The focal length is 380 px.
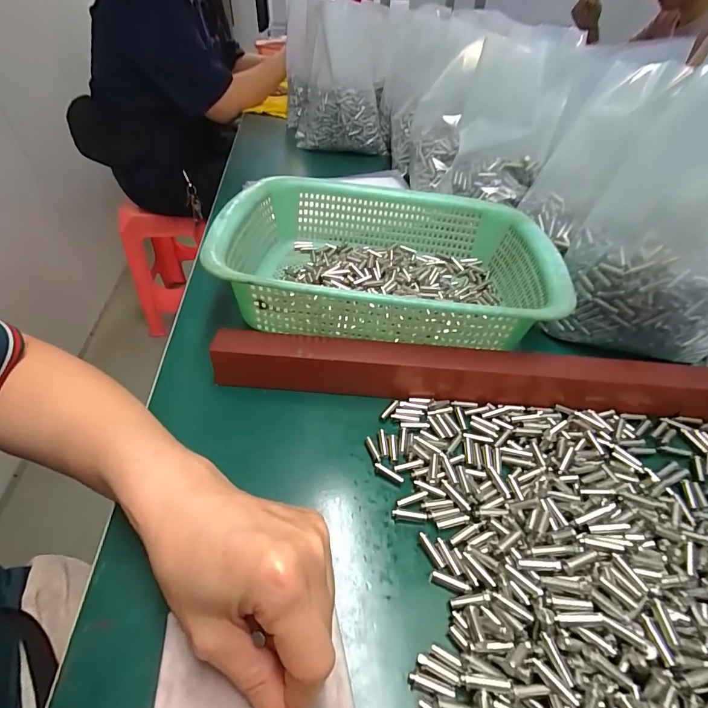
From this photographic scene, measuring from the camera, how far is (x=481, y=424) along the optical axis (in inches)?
11.29

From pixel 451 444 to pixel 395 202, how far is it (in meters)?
0.29

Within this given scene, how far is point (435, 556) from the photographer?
21.7cm

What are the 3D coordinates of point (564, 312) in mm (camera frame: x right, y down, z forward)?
(153, -30, 280)

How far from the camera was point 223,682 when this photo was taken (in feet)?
0.57

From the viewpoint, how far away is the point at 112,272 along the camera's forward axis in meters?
1.47

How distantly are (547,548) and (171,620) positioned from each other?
0.643 ft

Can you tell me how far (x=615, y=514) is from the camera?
227mm

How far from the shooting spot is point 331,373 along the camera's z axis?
0.29 metres

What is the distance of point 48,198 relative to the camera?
1378 millimetres

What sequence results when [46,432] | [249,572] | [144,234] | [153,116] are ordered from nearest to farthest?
[249,572]
[46,432]
[153,116]
[144,234]

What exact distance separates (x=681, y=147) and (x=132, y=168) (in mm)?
1193

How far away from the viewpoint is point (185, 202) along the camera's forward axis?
1.13 meters

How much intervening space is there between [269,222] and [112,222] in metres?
1.22

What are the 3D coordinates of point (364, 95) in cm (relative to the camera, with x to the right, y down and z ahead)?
(2.0, -48.1, 71.4)

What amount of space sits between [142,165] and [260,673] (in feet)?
4.05

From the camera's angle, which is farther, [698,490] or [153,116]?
[153,116]

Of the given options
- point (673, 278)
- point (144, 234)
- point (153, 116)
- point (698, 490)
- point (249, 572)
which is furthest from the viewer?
point (144, 234)

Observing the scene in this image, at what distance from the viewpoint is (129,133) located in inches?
40.31

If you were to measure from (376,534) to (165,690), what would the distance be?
0.12 meters

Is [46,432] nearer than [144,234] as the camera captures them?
Yes

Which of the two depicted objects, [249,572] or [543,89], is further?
[543,89]

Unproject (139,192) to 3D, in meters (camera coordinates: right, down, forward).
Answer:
(-0.622, -0.468, 1.112)
